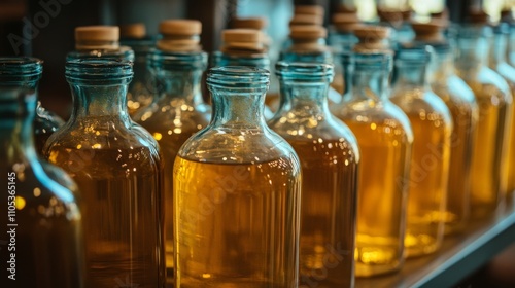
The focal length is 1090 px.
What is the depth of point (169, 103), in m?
0.84
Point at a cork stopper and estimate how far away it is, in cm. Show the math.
Location: (179, 35)
Opposite edges: (158, 41), (201, 32)
Size in pixels = √((201 − 158)² + (41 − 32)²) = 44 px
Physical size ≈ 3.4 cm
Depth = focal length × physical size / size in pixels = 1090 × 3.4 / 44 = 84.2 cm
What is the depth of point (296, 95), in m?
0.83
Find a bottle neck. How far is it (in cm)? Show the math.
Location: (100, 101)
Opposite edges: (73, 99), (126, 104)
Size in pixels = √((126 − 73)² + (104 − 99)²) = 53 px
Physical size ≈ 3.6 cm
Depth = focal length × physical size / size in pixels = 1090 × 3.6 / 53 = 74.0 cm
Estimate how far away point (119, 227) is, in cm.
74.9
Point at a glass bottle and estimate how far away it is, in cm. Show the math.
Location: (174, 104)
Opposite edges: (168, 277), (180, 20)
Size in pixels = √((180 − 168)² + (277 − 20)²) = 257 px
Physical size ≈ 19.9 cm
Depth = focal length × physical size / size in pixels = 1090 × 19.9 / 257 = 84.4 cm
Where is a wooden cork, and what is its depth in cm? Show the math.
Location: (97, 37)
Opposite edges: (75, 38), (118, 37)
Size in pixels = √((118 − 75)² + (38 − 37)²) = 43 px
Physical size ≈ 3.2 cm
Depth = focal length × physical size / size in pixels = 1090 × 3.2 / 43 = 81.1 cm
